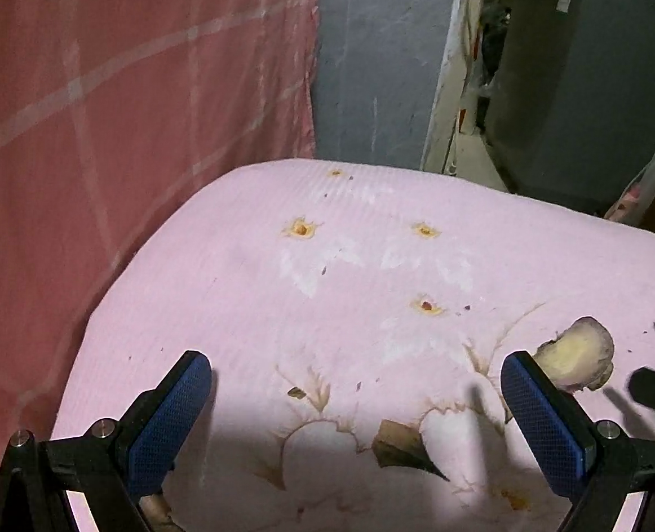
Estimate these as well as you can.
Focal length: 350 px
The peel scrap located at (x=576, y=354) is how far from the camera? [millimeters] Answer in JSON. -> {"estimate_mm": 127}
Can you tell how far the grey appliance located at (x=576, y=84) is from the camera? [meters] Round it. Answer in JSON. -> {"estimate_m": 0.67}
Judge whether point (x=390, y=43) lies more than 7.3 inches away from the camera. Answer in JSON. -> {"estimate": true}
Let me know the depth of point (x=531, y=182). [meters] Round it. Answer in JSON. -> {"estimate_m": 0.95}
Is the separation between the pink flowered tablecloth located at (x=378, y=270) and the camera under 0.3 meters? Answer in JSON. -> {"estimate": true}
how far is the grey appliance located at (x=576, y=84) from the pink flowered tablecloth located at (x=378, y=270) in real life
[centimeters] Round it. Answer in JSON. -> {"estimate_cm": 96}
